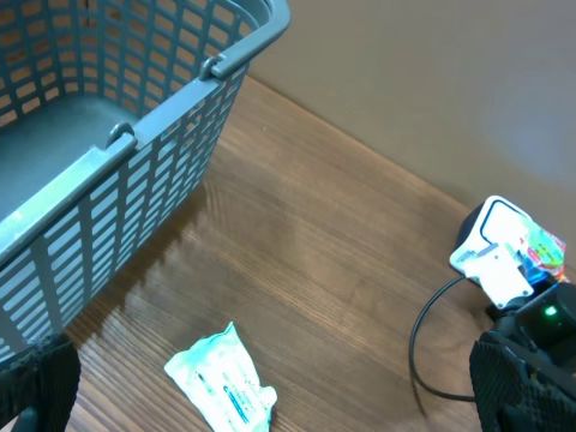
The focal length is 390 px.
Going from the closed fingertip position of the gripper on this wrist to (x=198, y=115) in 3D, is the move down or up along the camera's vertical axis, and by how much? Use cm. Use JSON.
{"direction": "up", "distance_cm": 12.2}

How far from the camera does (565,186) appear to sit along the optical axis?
64.8 centimetres

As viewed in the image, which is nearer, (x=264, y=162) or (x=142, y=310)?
(x=142, y=310)

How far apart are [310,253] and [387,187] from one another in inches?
8.95

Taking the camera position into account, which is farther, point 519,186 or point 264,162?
point 519,186

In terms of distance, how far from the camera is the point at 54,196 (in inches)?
7.14

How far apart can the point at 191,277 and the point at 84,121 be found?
10.84 inches

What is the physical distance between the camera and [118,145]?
210 millimetres

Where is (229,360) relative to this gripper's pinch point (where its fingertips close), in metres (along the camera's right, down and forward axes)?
(-0.059, 0.121, 0.320)

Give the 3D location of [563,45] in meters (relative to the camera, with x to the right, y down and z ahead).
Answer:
(0.367, -0.228, 0.523)

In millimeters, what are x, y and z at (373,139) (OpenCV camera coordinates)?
(163, -145, 744)

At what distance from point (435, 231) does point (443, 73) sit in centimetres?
25.7

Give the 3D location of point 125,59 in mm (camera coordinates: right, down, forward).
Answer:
(-212, -204, 501)

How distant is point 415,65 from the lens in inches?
24.47

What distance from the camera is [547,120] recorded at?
59.4cm

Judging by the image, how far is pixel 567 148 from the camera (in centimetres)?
60.8

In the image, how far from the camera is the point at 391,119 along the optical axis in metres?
0.700

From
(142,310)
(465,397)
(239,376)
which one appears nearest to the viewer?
(239,376)

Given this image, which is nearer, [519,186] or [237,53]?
[237,53]

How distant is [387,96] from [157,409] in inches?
22.85

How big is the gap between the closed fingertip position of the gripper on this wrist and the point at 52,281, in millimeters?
230

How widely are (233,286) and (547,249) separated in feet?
1.576

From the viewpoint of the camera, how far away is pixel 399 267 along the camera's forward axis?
604mm

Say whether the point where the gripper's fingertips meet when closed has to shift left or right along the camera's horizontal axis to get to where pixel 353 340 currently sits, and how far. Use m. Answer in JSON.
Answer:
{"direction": "right", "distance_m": 0.088}

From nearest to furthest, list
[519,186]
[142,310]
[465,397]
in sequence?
1. [142,310]
2. [465,397]
3. [519,186]

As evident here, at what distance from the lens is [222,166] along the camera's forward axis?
605 millimetres

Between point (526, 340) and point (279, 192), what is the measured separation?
37.2 cm
